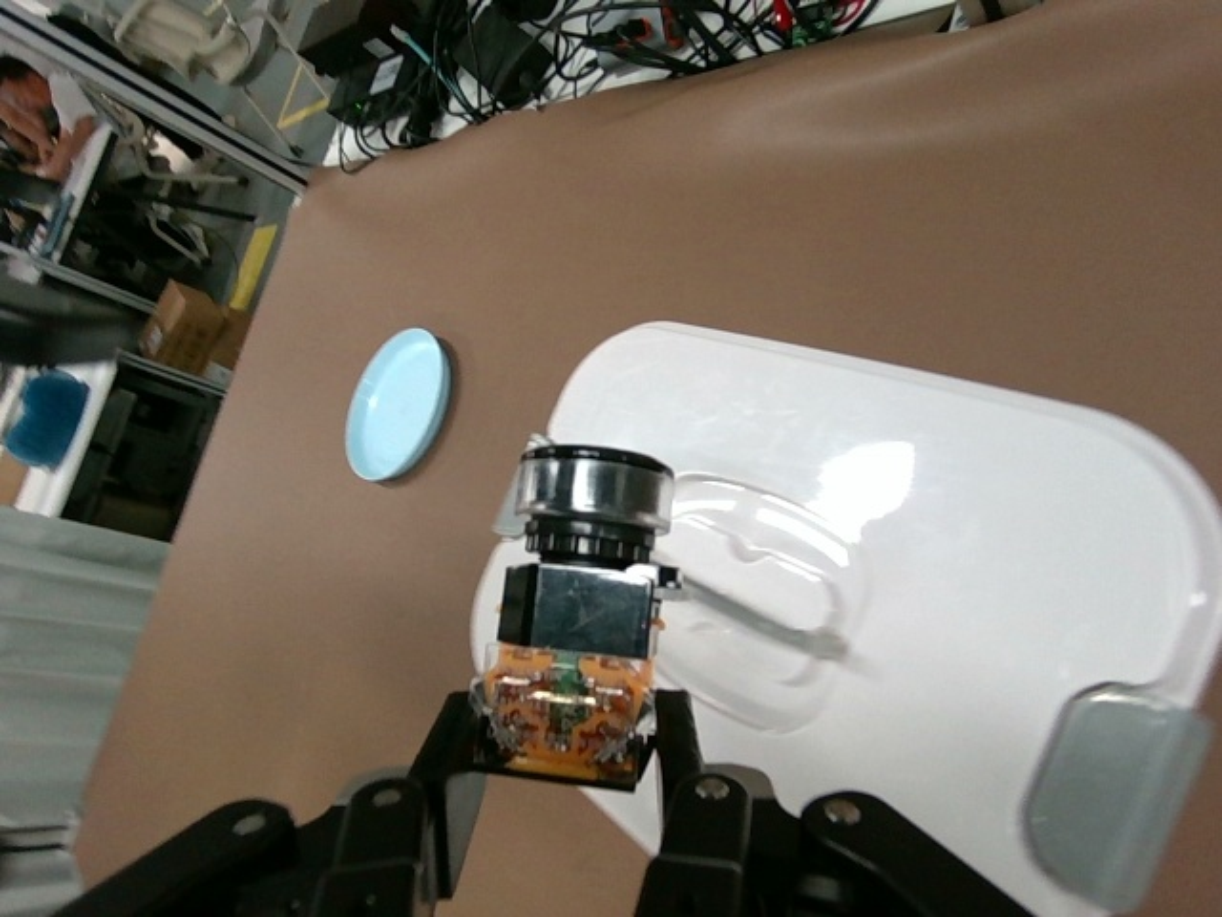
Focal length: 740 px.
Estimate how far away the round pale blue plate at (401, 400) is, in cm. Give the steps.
Physical size ≈ 18.6 cm
Opposite edges: (362, 478), (433, 336)
Size in pixels = √((433 − 362)² + (478 − 336)²) = 159 px
Depth = focal length × physical size ÷ size in pixels = 740 × 18.6 ÷ 159 = 86.6 cm
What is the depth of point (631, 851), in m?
0.501
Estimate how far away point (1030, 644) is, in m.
0.253
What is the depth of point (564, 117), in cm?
81.2
